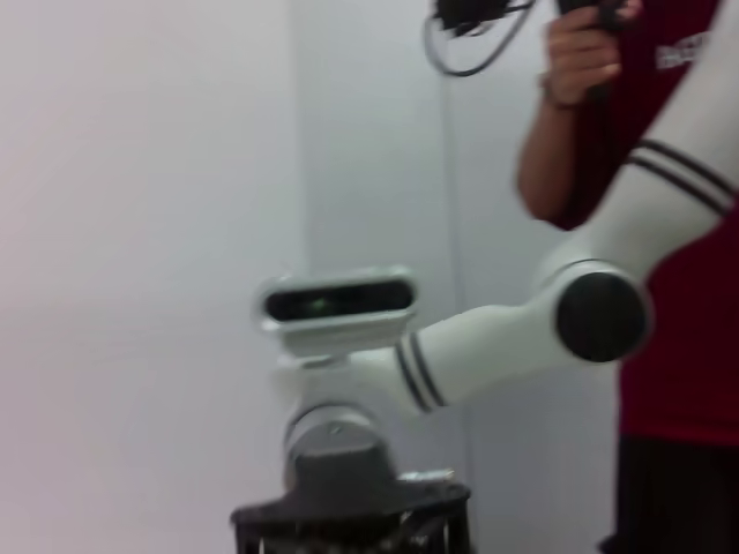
(1) Would you say the spot at (x=248, y=264) lies more than 40 centimetres from where the camera is?
Solution: Yep.
(2) What's the distance between the spot at (x=494, y=50) and the spot at (x=216, y=104)? (Unit: centimeters)
Solution: 79.0
(3) Can you tell how far the dark red shirt is from the camera? (Unit: centimeters)
Write not visible for anything that's not in the picture.
Solution: 85.0
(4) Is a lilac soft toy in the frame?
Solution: Nope.
